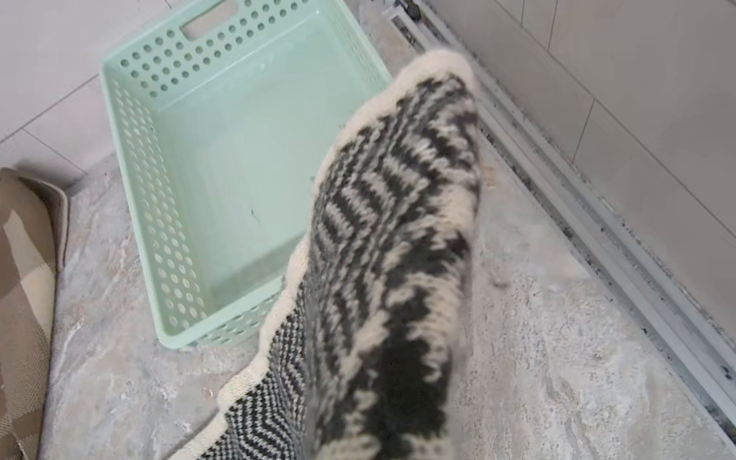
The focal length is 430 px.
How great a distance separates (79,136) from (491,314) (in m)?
0.52

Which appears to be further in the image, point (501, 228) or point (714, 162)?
point (501, 228)

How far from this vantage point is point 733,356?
334 mm

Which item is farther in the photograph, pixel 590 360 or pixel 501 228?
pixel 501 228

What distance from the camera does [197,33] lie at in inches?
19.47

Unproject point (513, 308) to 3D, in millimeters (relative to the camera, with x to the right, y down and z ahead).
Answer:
(122, 62, 361)

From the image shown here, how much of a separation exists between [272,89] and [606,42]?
346 mm

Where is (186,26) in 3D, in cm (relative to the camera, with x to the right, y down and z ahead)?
(-20.0, -20.8, 48.7)

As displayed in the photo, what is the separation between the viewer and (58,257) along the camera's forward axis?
0.52 m

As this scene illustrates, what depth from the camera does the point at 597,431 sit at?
31.4cm

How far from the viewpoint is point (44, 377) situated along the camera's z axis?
0.45m

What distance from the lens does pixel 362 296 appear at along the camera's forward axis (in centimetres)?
9.0

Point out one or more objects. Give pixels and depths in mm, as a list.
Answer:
- empty mint-green basket (152,167): 454 mm
- cloth (392,274): 88 mm

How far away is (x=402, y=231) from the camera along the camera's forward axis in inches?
3.58

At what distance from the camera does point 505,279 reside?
372 mm

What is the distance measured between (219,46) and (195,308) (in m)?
0.29

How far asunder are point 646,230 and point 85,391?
55.9cm

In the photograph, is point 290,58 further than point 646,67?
Yes
